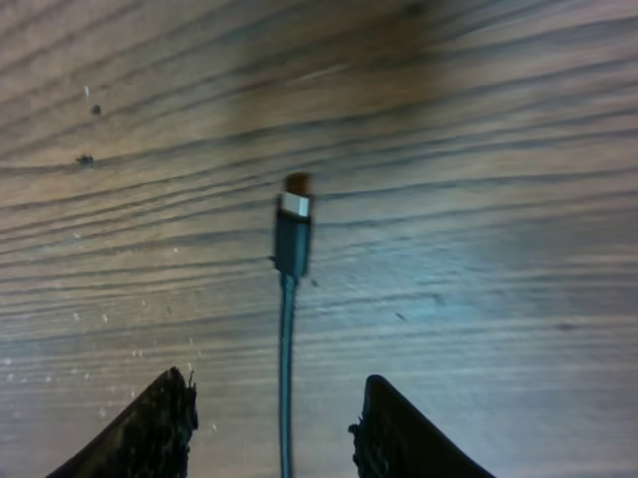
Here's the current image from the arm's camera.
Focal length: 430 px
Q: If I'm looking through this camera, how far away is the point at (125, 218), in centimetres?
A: 13.9 centimetres
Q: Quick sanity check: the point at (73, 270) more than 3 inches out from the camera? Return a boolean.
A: true
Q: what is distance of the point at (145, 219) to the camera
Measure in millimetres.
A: 139 millimetres
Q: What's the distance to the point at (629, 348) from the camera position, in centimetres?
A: 14.8 centimetres
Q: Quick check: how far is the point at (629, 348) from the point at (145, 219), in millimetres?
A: 164 millimetres
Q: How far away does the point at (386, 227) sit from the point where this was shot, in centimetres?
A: 13.3 centimetres
